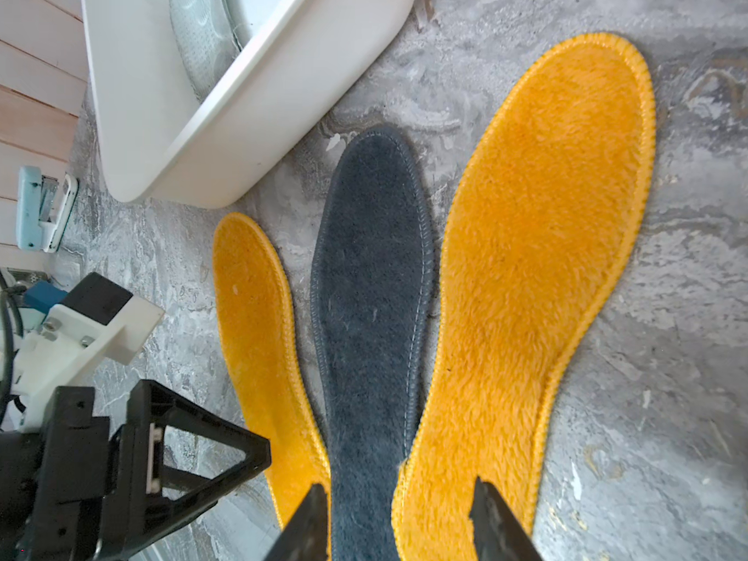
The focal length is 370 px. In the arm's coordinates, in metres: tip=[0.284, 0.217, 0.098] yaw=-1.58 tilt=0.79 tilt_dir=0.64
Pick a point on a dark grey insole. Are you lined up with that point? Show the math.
Dark grey insole: pixel (372, 312)
Spot straight below the gripper: (498, 443)
Error right in the image ≈ -0.070 m
Error up in the image ≈ 0.056 m
Image right, in the arm's axes = (cos(yaw), sin(yaw)) = (cos(-1.58), sin(-1.58)) = (-0.009, -1.000)
Image up, in the arm's axes = (-sin(yaw), cos(yaw)) = (1.000, -0.009)
Move = error right * image right + error up * image up = -0.070 * (-0.009, -1.000) + 0.056 * (1.000, -0.009) = (0.057, 0.069) m
Target = tip + move = (0.284, 0.217) + (0.057, 0.069) = (0.341, 0.286) m
Distance to move = sqrt(0.057^2 + 0.069^2) = 0.089 m
Lined up (within 0.02 m)? 0.089 >= 0.02, so no
